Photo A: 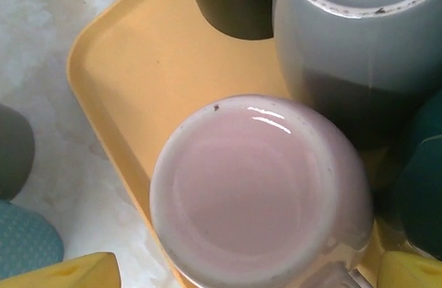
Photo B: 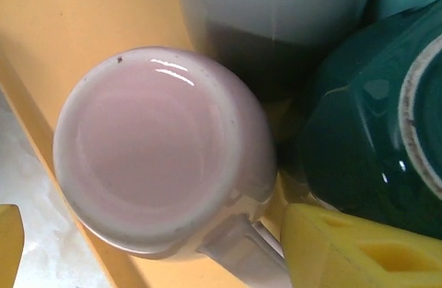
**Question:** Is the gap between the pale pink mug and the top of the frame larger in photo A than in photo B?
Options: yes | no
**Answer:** yes

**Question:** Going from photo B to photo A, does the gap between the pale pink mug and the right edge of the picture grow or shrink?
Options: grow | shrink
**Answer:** shrink

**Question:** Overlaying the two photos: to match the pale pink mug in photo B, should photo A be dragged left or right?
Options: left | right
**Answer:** left

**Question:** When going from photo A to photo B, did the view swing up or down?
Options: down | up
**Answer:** down

